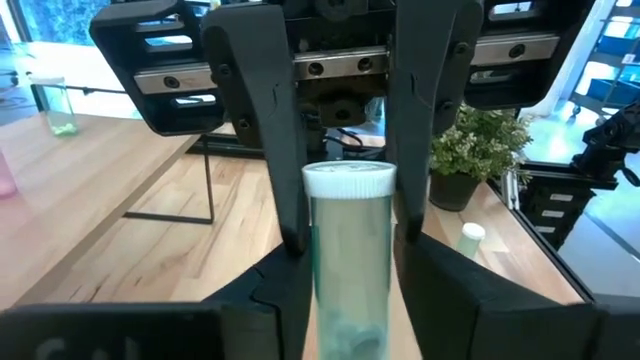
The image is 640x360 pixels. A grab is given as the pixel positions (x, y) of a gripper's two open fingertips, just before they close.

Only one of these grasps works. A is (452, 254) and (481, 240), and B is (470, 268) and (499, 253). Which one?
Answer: A

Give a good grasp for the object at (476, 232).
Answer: [[449, 240], [485, 255]]

